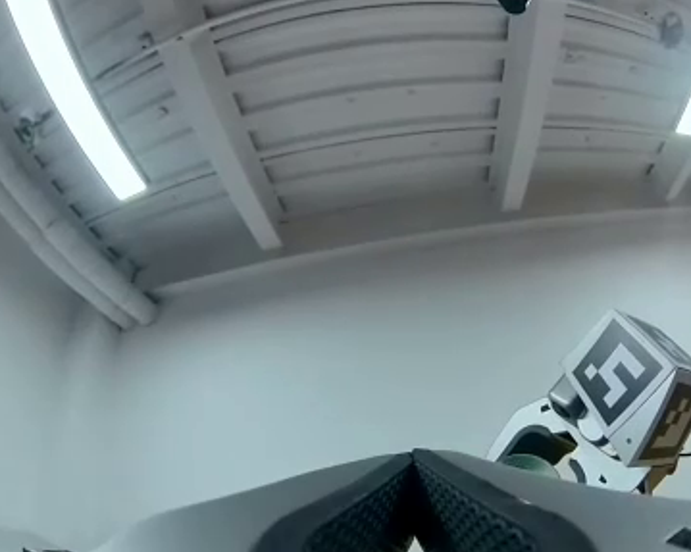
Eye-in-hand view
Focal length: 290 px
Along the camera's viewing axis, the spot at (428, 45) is 116 centimetres out.
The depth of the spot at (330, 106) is 142 centimetres.
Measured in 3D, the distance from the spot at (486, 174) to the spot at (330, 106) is 103 centimetres.
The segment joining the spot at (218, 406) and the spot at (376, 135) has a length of 171 centimetres.
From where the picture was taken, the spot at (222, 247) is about 206 centimetres away.
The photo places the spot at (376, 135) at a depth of 152 centimetres.
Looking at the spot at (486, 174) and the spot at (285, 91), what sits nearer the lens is the spot at (285, 91).
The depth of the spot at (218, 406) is 150 centimetres.
